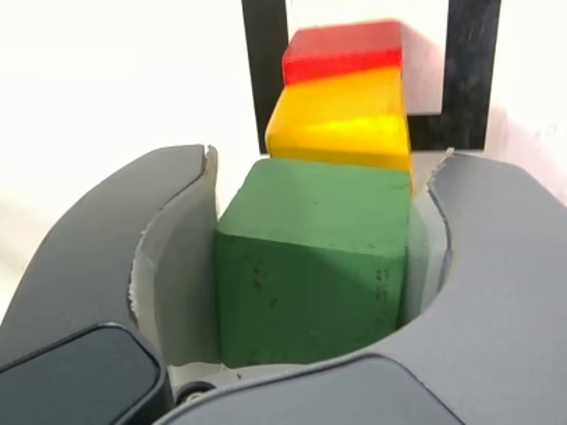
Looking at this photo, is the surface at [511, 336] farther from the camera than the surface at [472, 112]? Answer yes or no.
No
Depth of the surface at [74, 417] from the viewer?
6.2 cm
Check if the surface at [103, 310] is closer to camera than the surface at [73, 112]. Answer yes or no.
Yes
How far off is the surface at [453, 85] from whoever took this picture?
22.8 cm
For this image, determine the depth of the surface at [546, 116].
23.1 cm
